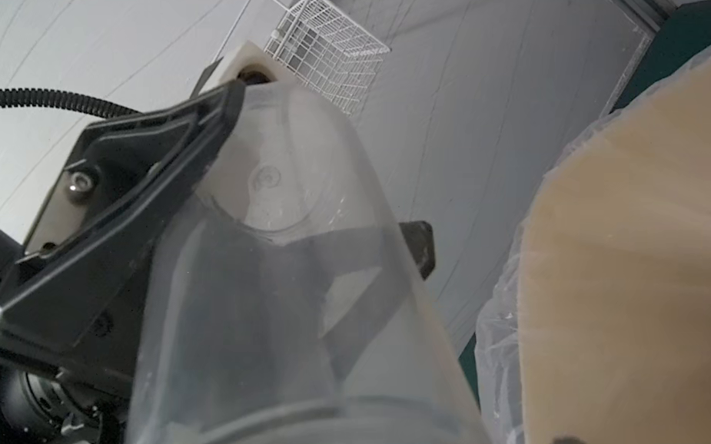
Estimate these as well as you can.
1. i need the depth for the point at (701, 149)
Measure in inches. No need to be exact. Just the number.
11
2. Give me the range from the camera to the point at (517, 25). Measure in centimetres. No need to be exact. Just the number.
65
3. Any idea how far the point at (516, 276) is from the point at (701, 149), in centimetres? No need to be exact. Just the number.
11
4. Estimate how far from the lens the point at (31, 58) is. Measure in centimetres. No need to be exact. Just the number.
50
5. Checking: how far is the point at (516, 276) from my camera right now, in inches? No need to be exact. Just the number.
11
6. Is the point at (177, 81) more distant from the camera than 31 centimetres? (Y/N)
Y
